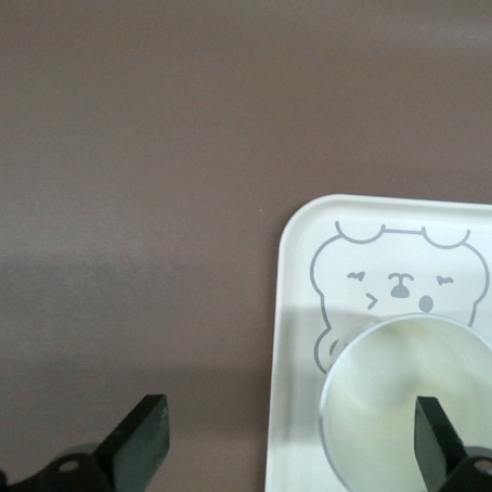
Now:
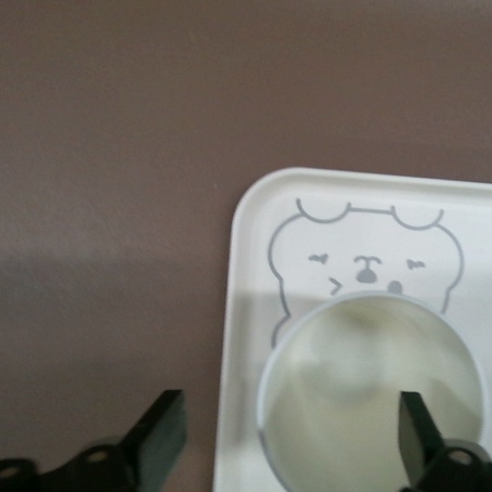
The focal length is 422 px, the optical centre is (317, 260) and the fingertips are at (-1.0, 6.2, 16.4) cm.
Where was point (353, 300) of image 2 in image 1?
[388, 315]
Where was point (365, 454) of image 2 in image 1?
[405, 455]
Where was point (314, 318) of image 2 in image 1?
[354, 331]
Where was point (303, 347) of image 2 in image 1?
[345, 358]
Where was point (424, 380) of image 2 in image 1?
[457, 389]
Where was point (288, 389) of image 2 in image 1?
[333, 395]
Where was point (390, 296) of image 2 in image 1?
[422, 310]
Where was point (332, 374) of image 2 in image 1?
[370, 382]
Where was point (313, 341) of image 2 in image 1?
[353, 352]
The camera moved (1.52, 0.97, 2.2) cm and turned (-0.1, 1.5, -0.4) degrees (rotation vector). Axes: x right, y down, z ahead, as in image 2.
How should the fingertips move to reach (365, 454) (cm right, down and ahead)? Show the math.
In image 1: (405, 455)
Lens distortion: small
Without the rotation = (405, 455) rotated by (0.1, -1.5, 0.4) degrees = (392, 454)
Parallax in x = 392 - 365 = 27 px
Pixels from centre = 392 - 317 = 75 px
Depth = (focal length * move right - pixels from centre * move ahead) / parallax = (422 * 1.52 - 75 * 2.2) / 27 = (641.44 - 165) / 27 = 476.44 / 27 = 17.6 cm
Right of the camera = (x - centre x) * depth / focal length = (365 - 317) * 17.6 / 422 = 2.0 cm
Down from the camera = (y - centre y) * depth / focal length = (454 - 260) * 17.6 / 422 = 8.1 cm
Offset = (right, down, depth) - fingertips = (2.0, 8.1, 17.6) - (-1.0, 6.2, 16.4) = (3.0, 1.9, 1.2) cm
Is that point where the fingertips would close? no
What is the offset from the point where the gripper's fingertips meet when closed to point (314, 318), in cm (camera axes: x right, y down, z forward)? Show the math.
In image 1: (354, 331)
Lens distortion: small
Without the rotation = (354, 331) rotated by (0.1, -1.5, 0.4) degrees = (342, 330)
Parallax in x = 342 - 314 = 28 px
Pixels from centre = 342 - 317 = 25 px
Depth = (focal length * move right - pixels from centre * move ahead) / parallax = (422 * 1.52 - 25 * 2.2) / 28 = (641.44 - 55) / 28 = 586.44 / 28 = 20.9 cm
Right of the camera = (x - centre x) * depth / focal length = (314 - 317) * 20.9 / 422 = -0.1 cm
Down from the camera = (y - centre y) * depth / focal length = (318 - 260) * 20.9 / 422 = 2.9 cm
Offset = (right, down, depth) - fingertips = (-0.1, 2.9, 20.9) - (-1.0, 6.2, 16.4) = (0.9, -3.3, 4.5) cm
Is that point where the fingertips would close? no
